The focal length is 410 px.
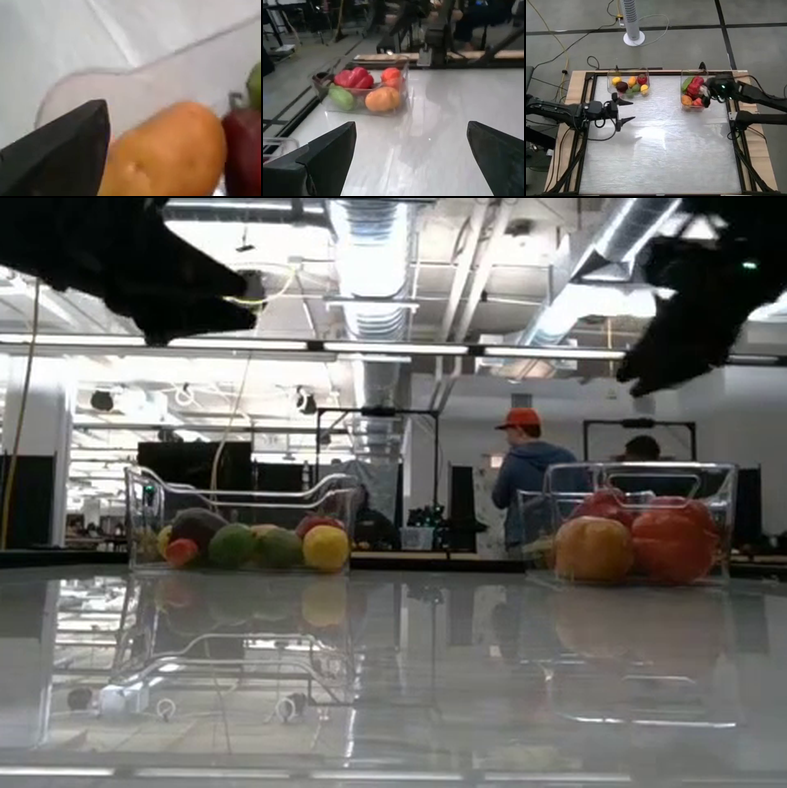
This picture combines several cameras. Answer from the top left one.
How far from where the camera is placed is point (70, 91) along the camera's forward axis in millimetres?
334

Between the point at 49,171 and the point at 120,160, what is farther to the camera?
the point at 120,160

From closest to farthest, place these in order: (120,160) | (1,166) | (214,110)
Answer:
(1,166), (120,160), (214,110)

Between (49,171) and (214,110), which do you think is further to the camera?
(214,110)

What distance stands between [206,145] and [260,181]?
0.038 meters

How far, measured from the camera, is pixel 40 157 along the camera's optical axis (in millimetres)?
77

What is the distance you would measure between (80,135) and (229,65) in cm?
25.6

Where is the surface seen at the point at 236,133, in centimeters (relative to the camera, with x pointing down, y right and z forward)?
(2.3, 7.0, 26.2)

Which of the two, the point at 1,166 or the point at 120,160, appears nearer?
the point at 1,166

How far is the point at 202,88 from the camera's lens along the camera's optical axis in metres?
0.321

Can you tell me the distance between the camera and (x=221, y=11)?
1.156ft

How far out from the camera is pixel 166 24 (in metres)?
0.353

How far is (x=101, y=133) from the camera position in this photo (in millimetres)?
104

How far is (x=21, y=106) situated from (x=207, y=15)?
0.172m

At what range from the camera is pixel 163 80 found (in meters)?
0.329

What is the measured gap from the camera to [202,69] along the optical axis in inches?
12.94

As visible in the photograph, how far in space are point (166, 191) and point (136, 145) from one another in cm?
3.2

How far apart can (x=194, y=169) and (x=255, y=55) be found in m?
0.134

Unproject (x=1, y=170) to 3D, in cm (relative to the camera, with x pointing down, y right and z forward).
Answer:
(1.2, -2.1, 7.4)

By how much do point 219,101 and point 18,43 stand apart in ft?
0.583

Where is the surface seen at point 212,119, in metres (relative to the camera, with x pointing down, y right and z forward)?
(0.014, 0.054, 0.262)

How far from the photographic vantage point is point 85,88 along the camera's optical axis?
0.334m

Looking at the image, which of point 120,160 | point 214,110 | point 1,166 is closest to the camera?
point 1,166
